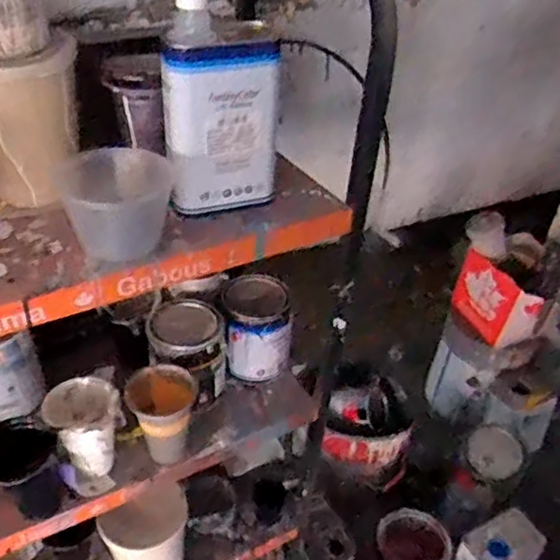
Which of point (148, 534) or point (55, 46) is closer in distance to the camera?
point (55, 46)

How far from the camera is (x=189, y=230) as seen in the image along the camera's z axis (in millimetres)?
677

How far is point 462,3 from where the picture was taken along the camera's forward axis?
1.03 metres

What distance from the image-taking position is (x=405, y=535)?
53.63 inches

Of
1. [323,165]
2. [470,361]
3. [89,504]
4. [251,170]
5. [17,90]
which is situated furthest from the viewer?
[470,361]

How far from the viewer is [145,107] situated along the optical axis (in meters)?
0.67

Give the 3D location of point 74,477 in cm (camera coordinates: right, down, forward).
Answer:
(-25.7, 24.7, 75.7)

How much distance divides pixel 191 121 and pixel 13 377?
1.397 feet

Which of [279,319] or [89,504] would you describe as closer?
[89,504]

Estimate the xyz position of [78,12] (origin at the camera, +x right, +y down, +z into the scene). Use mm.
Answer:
(-245, -323, 774)

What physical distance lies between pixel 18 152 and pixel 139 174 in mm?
141

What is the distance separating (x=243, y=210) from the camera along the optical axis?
0.69 metres

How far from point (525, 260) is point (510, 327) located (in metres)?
0.17

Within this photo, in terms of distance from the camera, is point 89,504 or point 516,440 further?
point 516,440

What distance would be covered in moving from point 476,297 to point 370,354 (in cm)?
37.0

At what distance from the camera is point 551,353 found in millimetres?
1784

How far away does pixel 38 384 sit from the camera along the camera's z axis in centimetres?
83.6

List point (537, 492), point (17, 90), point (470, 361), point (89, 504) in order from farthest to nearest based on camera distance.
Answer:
point (470, 361), point (537, 492), point (89, 504), point (17, 90)

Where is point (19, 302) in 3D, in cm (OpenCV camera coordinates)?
(-23.6, 2.1, 55.7)

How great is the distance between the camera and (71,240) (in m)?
0.62

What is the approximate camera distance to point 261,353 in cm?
90.3

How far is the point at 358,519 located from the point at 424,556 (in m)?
0.16

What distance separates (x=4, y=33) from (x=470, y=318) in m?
1.37
